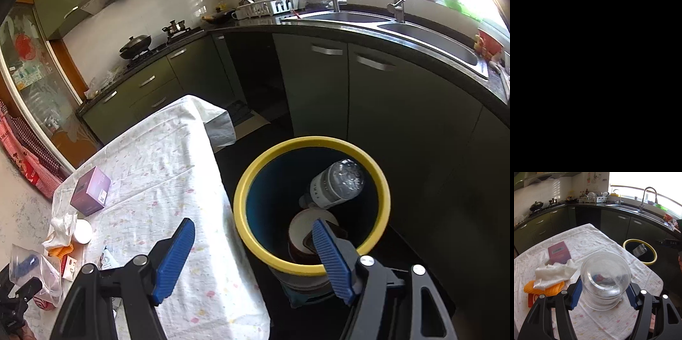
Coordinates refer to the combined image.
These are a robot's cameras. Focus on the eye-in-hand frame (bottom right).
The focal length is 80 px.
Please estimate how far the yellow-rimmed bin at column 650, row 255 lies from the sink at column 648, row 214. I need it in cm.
around 76.5 cm

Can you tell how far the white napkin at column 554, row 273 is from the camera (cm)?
around 18.5 cm

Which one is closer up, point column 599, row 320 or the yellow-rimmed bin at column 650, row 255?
point column 599, row 320

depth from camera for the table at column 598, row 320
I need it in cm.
around 15.2 cm

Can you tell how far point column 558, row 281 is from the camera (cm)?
around 16.8 cm

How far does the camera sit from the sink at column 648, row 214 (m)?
around 0.822 m

